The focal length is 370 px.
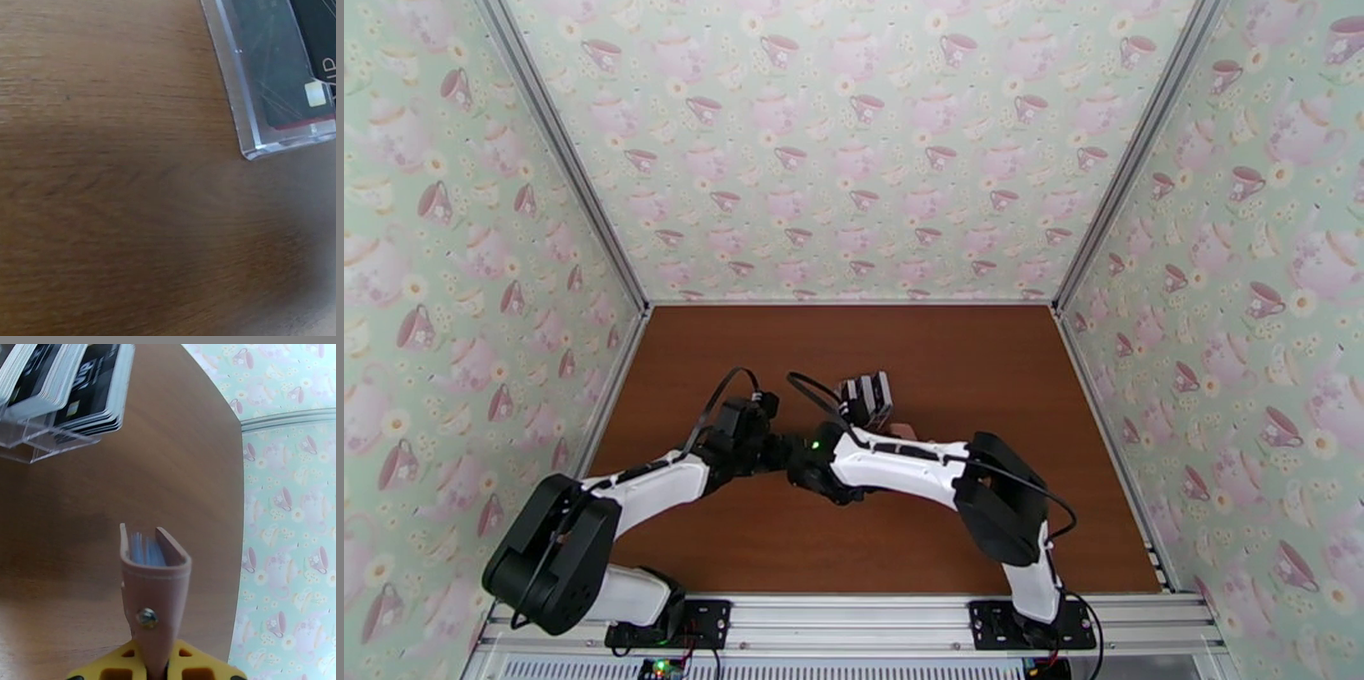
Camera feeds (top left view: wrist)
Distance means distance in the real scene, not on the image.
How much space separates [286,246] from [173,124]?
0.09 meters

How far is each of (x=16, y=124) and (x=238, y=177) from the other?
0.10m

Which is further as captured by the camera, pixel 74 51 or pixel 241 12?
pixel 241 12

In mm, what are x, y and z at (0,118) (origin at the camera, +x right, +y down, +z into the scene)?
(-54, -17, 108)

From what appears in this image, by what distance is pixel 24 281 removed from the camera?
0.347ft

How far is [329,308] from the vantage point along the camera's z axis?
201 millimetres

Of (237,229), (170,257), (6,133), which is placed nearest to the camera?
(6,133)

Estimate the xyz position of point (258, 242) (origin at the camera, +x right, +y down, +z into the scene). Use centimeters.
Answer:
(4.3, 3.5, 16.8)

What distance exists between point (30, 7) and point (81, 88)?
3.8 cm

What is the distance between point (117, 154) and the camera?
13.1 centimetres

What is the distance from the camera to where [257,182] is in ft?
0.56

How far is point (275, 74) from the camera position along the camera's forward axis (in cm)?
15.9

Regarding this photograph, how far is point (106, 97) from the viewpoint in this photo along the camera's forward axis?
0.13 metres

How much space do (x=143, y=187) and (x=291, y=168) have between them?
9.2cm

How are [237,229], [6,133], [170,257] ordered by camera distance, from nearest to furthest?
[6,133], [170,257], [237,229]

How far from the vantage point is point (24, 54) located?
0.377ft

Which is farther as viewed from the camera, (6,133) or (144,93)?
(144,93)

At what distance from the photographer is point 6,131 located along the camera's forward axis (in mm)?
109

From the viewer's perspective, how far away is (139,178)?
135mm

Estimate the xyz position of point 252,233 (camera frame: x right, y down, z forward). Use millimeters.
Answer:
(40, 30, 166)

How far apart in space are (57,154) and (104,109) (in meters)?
0.03
